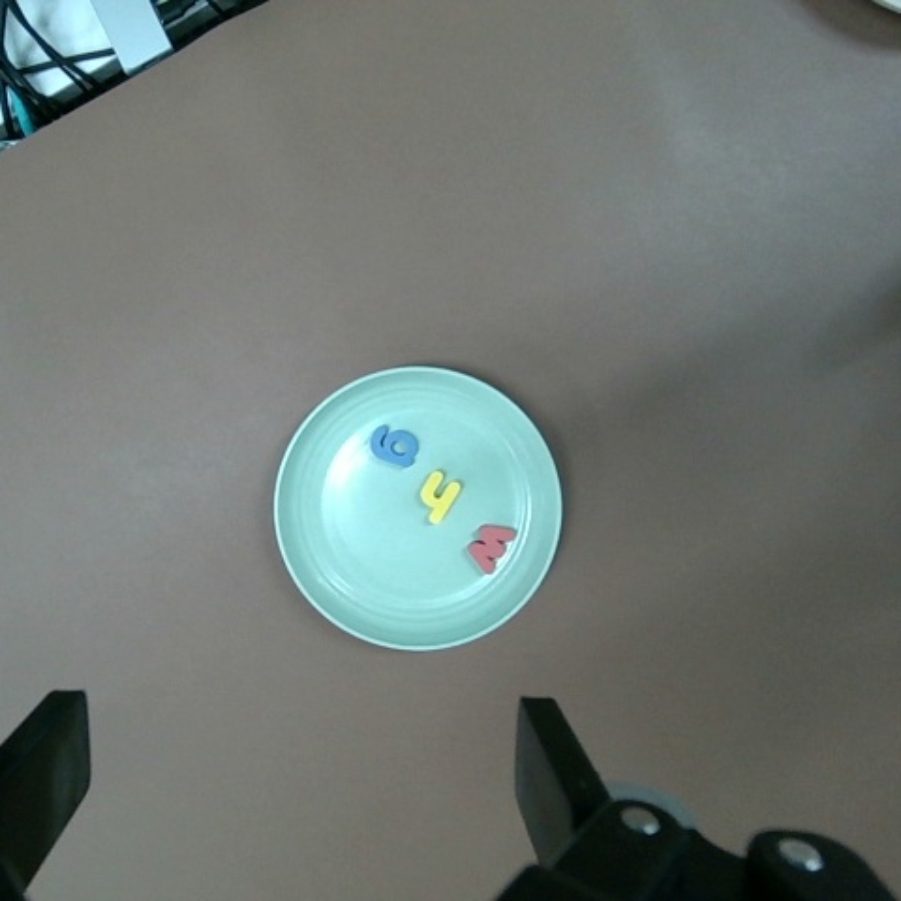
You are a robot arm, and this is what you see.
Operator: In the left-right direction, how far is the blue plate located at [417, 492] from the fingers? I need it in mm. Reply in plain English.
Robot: The left-right offset of the blue plate with respect to the end effector is 57 mm right.
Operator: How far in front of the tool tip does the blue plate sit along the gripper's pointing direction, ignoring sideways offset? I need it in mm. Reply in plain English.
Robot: The remaining forward travel before the fingers are even with the blue plate is 360 mm.
